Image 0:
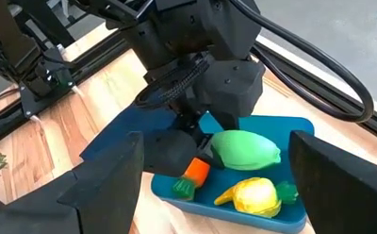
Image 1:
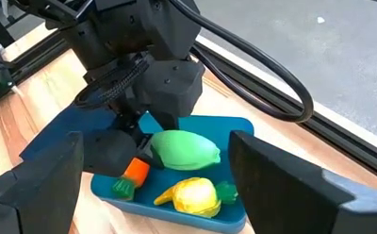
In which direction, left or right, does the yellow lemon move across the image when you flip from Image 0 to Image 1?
left
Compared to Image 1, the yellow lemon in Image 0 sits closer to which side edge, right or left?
right
